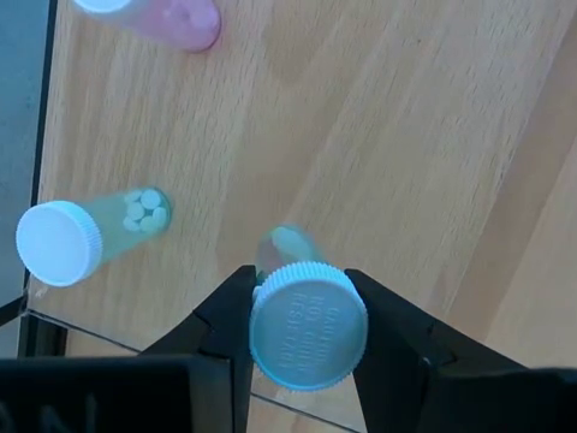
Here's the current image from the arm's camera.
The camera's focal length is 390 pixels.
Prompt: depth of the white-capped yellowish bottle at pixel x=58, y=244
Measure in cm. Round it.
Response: 11cm

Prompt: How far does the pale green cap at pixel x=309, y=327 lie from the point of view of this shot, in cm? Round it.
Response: 8cm

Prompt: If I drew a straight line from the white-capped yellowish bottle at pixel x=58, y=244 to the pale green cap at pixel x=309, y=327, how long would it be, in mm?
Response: 82mm

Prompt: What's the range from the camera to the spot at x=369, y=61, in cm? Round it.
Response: 15cm

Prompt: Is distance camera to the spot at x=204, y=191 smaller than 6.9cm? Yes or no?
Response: no

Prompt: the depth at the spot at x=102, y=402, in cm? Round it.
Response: 3cm

